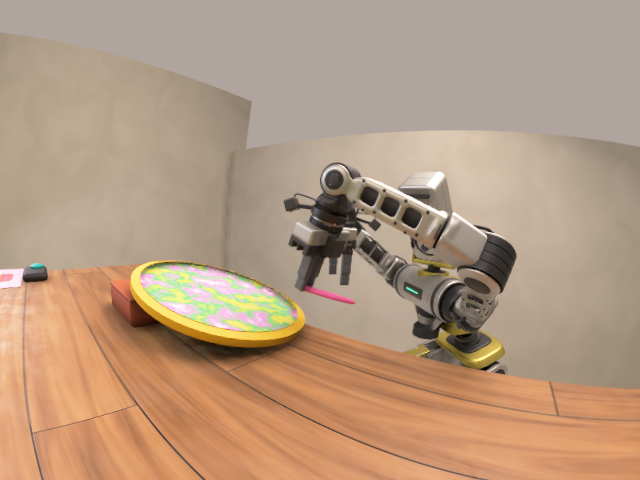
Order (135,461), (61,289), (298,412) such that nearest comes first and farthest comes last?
(135,461) < (298,412) < (61,289)

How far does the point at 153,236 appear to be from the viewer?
222.6cm

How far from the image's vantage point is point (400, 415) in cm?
28.8

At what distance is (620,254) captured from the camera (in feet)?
3.334

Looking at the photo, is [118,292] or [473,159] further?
[473,159]

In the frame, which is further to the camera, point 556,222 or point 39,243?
point 39,243

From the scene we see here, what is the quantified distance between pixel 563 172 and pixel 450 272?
3.191 ft

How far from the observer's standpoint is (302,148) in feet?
7.548

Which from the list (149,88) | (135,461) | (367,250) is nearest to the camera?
(135,461)

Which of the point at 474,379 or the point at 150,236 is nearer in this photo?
the point at 474,379

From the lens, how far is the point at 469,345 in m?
0.873

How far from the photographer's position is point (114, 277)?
742 mm

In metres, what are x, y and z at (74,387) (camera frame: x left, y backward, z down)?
(0.309, -0.230, 0.185)

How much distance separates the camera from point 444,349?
950 mm

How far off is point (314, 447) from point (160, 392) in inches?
7.84

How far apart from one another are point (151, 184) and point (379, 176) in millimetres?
1888

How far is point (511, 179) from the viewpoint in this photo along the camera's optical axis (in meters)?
1.428

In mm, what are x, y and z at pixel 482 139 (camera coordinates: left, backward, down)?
(-1016, -1513, -628)

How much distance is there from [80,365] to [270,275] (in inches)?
89.32

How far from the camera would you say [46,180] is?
1.371 meters

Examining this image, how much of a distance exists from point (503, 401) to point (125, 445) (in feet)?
1.485

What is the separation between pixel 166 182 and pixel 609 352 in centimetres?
362.7

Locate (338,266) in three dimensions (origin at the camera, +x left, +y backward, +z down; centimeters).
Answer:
(-13.9, -213.8, 19.9)
